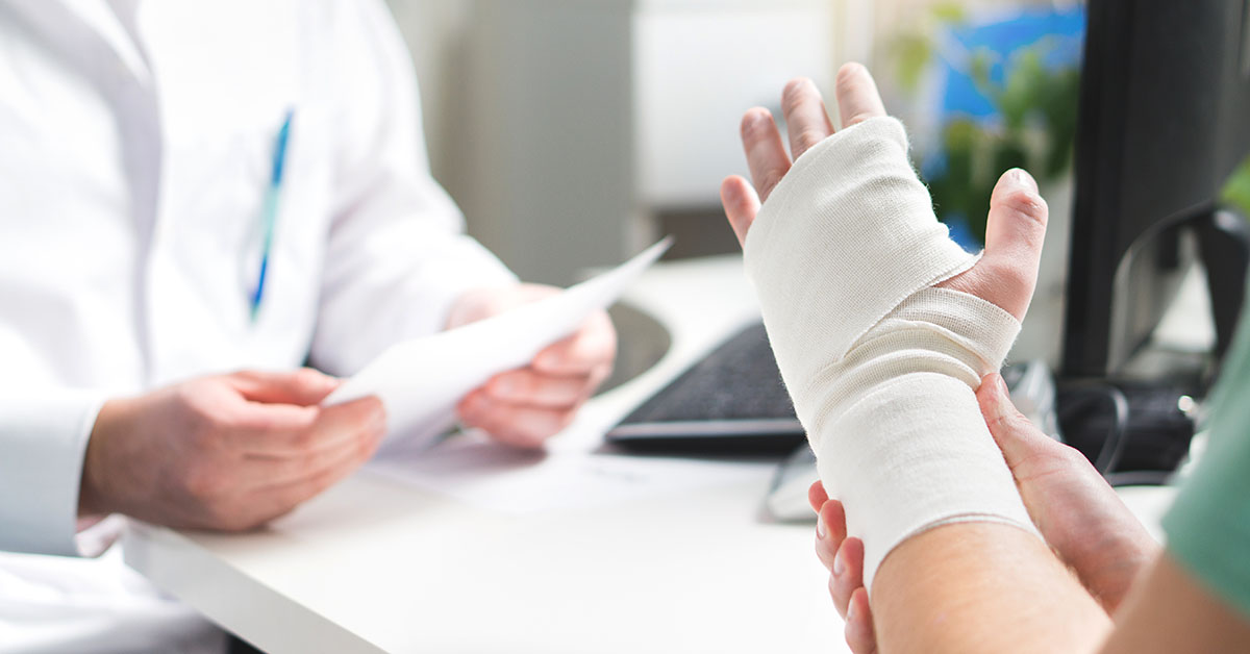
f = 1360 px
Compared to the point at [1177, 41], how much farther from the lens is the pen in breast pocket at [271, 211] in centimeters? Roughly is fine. 18
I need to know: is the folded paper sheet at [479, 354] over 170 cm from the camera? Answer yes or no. no
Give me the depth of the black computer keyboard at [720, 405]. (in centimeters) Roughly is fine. 83
